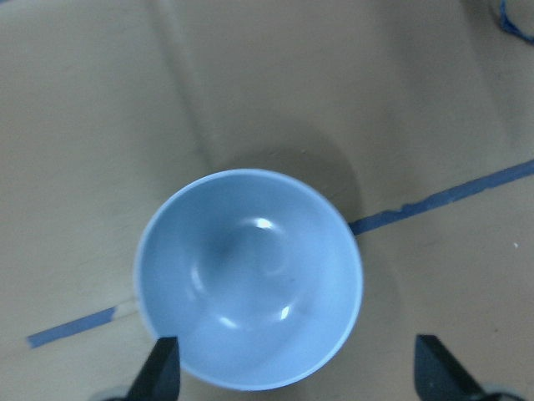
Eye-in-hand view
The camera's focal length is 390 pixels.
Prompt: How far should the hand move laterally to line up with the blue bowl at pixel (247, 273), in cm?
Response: Just about 3 centimetres to the left.

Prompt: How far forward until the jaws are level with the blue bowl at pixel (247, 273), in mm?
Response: 117 millimetres more.

